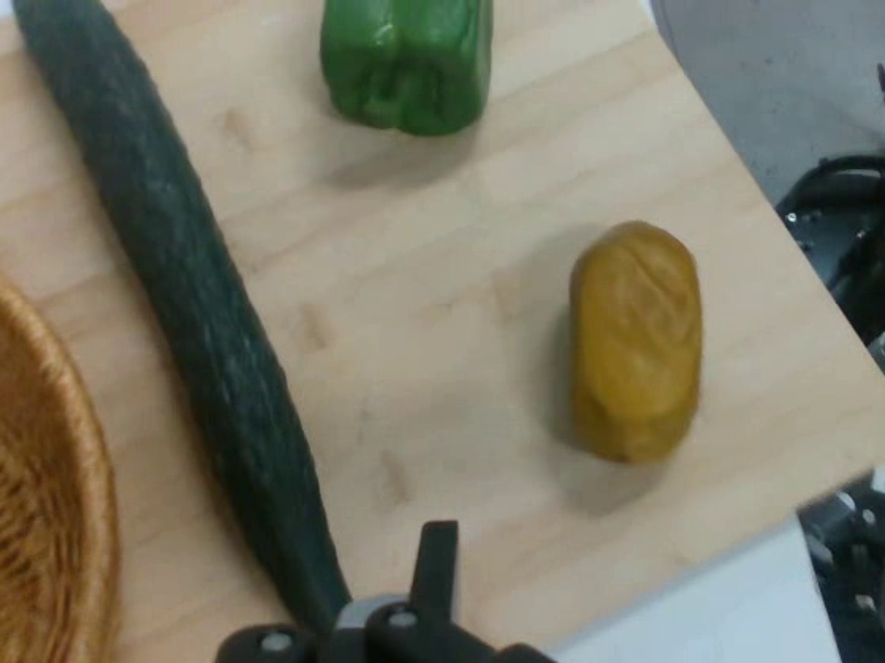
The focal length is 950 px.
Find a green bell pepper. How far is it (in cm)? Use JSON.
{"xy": [406, 60], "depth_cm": 36.7}
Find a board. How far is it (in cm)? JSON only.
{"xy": [477, 239], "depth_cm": 40.0}
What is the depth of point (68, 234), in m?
0.402
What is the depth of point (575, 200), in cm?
40.5
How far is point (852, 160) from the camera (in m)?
0.836
